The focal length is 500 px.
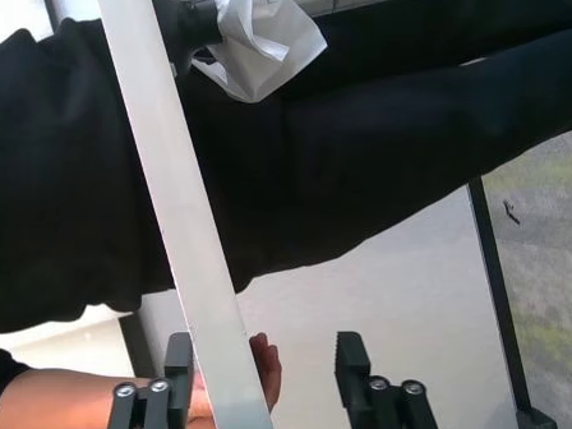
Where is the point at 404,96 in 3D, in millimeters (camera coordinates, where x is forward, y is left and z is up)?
(626, -141, 143)

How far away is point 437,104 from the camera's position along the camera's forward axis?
24.48 inches

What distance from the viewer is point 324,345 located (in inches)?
53.98

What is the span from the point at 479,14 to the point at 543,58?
9.5 centimetres

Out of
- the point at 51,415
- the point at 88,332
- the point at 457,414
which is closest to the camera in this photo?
the point at 51,415

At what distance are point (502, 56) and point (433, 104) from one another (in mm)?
128

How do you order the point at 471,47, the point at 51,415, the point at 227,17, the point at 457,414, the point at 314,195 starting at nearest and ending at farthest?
1. the point at 227,17
2. the point at 51,415
3. the point at 314,195
4. the point at 471,47
5. the point at 457,414

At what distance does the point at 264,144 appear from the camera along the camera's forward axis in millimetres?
578

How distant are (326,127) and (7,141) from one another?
349 millimetres

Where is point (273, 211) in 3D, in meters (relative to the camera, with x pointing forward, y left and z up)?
(0.594, 0.015, 0.004)

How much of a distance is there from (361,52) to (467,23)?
0.457 ft

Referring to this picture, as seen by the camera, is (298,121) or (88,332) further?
(88,332)

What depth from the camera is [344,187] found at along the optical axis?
1.975 ft

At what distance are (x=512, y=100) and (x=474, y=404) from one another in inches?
44.13

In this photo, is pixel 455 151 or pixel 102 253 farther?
pixel 455 151

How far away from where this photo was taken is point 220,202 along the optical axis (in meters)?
0.57

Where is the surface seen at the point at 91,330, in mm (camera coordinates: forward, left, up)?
(1235, 499, -297)

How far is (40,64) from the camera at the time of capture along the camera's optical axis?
1.685 ft

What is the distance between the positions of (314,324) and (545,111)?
85.8cm

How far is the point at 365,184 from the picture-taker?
0.61 metres

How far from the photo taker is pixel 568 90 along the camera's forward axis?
66.5cm

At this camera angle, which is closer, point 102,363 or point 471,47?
point 471,47

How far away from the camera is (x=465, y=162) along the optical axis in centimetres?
64.3
